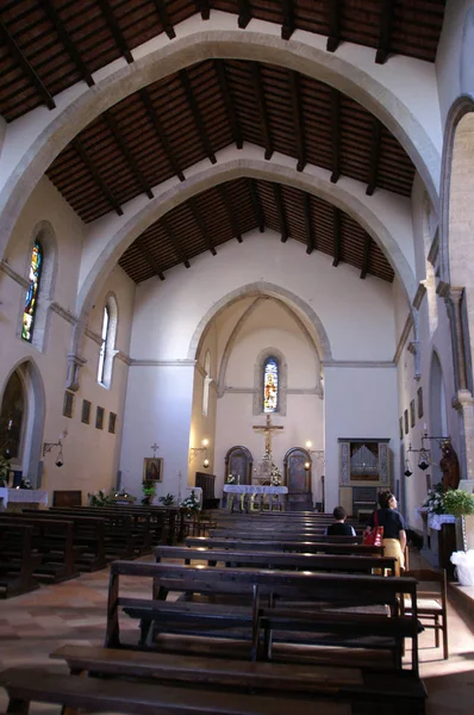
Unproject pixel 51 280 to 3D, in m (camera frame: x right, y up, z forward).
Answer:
(-4.74, 1.97, 13.80)

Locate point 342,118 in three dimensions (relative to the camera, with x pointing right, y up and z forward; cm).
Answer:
(233, 528, 1193)

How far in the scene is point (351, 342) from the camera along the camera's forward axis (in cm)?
1881

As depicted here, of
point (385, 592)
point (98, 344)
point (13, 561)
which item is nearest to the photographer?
point (385, 592)

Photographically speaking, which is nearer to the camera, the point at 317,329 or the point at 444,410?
the point at 444,410

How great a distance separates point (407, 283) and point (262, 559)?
1032cm

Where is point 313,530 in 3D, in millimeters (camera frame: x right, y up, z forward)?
(1170, -2640, 8219)

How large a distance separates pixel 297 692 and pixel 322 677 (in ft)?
1.31

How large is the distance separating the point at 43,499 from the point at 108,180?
8309 millimetres

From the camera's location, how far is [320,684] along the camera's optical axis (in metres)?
2.18

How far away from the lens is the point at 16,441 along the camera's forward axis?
41.8 ft

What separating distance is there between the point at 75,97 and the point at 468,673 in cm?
1159

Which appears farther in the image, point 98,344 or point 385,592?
point 98,344

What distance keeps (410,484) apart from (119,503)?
28.1 feet

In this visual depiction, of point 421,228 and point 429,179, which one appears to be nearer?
point 429,179

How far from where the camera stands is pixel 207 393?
2280cm

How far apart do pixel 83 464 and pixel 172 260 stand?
801cm

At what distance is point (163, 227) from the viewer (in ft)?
57.9

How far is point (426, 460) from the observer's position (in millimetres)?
12102

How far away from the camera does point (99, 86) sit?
36.1 feet

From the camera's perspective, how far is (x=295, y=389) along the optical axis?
2461 centimetres

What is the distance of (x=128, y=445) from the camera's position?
1905 centimetres

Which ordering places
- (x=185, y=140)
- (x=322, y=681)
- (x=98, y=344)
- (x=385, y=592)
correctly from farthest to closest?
(x=98, y=344) > (x=185, y=140) > (x=385, y=592) > (x=322, y=681)
